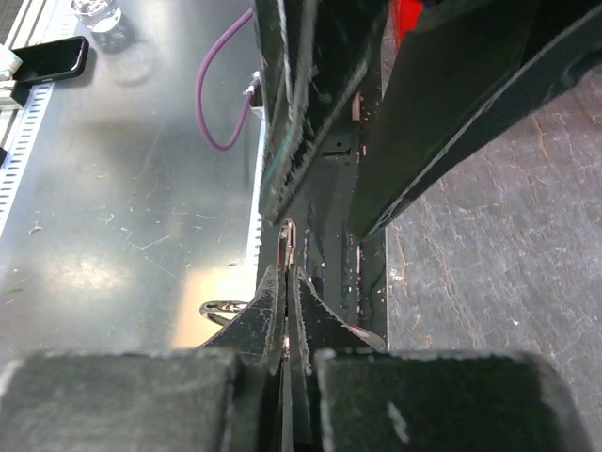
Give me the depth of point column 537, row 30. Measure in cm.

8.3 cm

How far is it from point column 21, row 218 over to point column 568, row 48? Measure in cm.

61.5 cm

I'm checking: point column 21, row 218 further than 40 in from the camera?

No

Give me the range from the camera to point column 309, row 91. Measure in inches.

3.4 in

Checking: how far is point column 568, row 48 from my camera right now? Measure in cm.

7.9 cm

